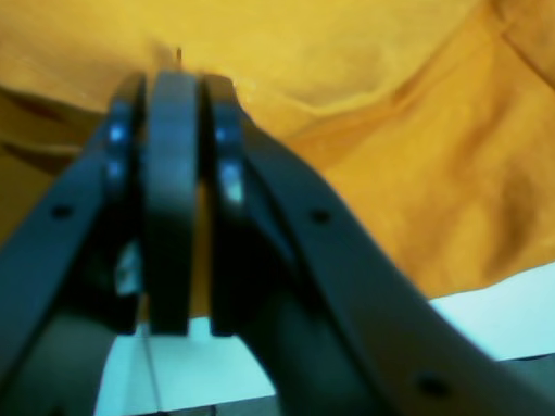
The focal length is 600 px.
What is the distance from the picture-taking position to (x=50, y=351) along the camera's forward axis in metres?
0.066

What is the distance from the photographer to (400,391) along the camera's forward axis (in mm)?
59

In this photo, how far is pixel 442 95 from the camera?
18.1 centimetres

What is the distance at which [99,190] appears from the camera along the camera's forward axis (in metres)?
0.084

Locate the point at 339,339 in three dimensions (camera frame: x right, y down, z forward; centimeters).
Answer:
(0.6, 1.4, 6.7)

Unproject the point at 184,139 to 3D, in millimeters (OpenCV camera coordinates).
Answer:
(-15, -11, 90)

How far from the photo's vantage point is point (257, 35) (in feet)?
0.515

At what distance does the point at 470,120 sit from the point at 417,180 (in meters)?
0.024

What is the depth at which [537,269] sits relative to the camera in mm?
195

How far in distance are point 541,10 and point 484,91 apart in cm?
2.7

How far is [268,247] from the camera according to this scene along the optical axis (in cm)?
8.4

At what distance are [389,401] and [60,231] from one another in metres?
0.045

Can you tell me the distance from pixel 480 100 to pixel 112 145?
0.129 metres

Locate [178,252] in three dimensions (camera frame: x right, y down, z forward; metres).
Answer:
(-0.015, 0.007, 0.089)

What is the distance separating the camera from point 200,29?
0.508 feet

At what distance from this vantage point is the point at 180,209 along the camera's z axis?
0.086 metres

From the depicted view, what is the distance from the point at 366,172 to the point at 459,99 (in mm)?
35
